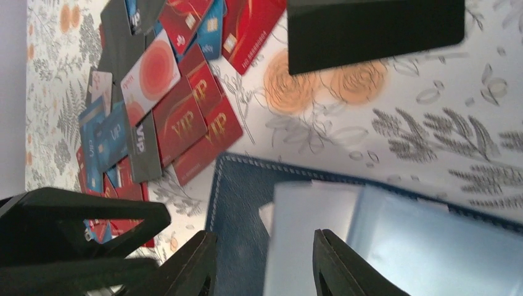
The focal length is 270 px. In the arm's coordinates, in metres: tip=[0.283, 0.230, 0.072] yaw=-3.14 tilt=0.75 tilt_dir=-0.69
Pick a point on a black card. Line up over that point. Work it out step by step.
Black card: at (142, 144)
Spot straight below the gripper: (335, 213)
Error right in the image ≈ -0.191 m
Error up in the image ≈ 0.042 m
Image right, in the arm's axes = (cos(yaw), sin(yaw)) = (cos(-3.14), sin(-3.14)) = (-1.000, -0.002)
Image up, in the arm's axes = (-sin(yaw), cos(yaw)) = (0.002, -1.000)
Move = error right × image right + error up × image up = -0.191 × (-1.000, -0.002) + 0.042 × (0.002, -1.000) = (0.191, -0.042) m
New position = tip + move = (0.283, 0.230) + (0.191, -0.042) = (0.474, 0.188) m
Length of the move = √(0.191² + (-0.042)²) = 0.196 m
Already lined up (within 0.02 m)? 0.196 ≥ 0.02, so no
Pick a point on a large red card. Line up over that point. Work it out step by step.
Large red card: at (184, 12)
Spot straight below the gripper: (335, 213)
Error right in the image ≈ -0.123 m
Error up in the image ≈ 0.148 m
Image right, in the arm's axes = (cos(yaw), sin(yaw)) = (cos(-3.14), sin(-3.14)) = (-1.000, -0.002)
Image up, in the arm's axes = (-sin(yaw), cos(yaw)) = (0.002, -1.000)
Move = error right × image right + error up × image up = -0.123 × (-1.000, -0.002) + 0.148 × (0.002, -1.000) = (0.123, -0.148) m
New position = tip + move = (0.283, 0.230) + (0.123, -0.148) = (0.406, 0.082) m
Length of the move = √(0.123² + (-0.148)²) = 0.192 m
Already lined up (within 0.02 m)? 0.192 ≥ 0.02, so no
